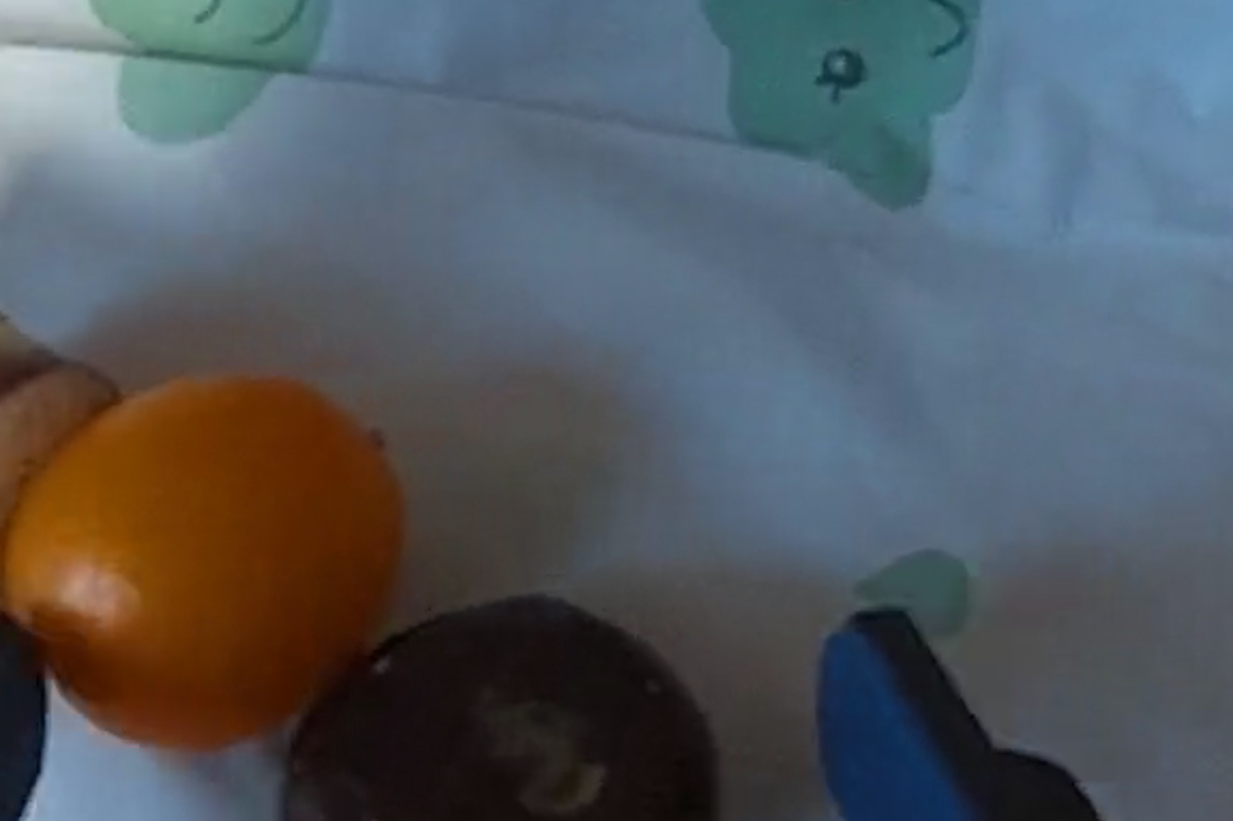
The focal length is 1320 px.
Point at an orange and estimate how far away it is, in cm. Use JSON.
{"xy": [198, 564], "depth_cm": 11.3}
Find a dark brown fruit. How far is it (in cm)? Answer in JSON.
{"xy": [507, 777], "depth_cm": 10.5}
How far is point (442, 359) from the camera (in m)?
0.161
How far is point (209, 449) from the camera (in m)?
0.118
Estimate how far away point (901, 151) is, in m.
0.183
